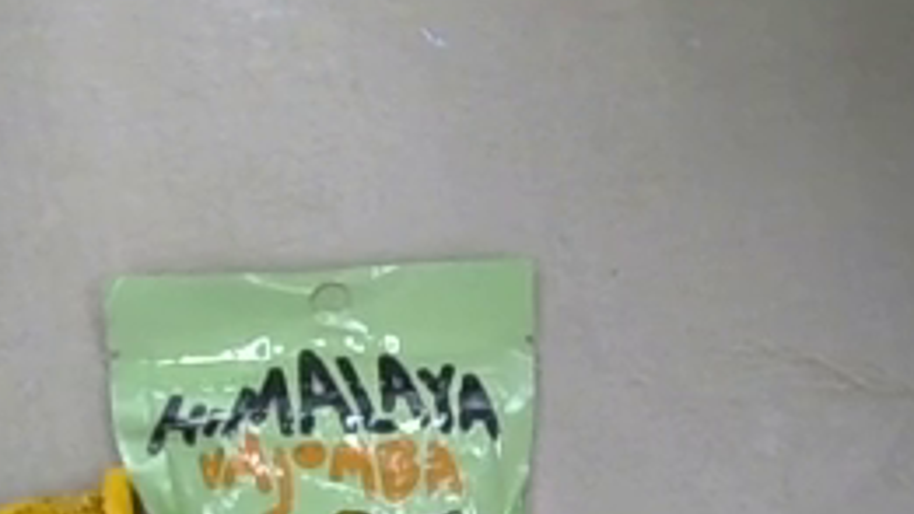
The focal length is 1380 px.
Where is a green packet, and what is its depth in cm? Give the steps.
Pixel: (330, 417)
Edge pixels: (141, 496), (523, 496)
Span in pixels = 523 − 141 = 382 px
True span ≈ 8.0 cm
Distance from the camera = focal length × true span ÷ span in pixels = 1380 × 8.0 ÷ 382 = 28.9 cm
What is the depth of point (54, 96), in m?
0.294
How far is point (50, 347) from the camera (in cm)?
29.2
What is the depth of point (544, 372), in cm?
30.4
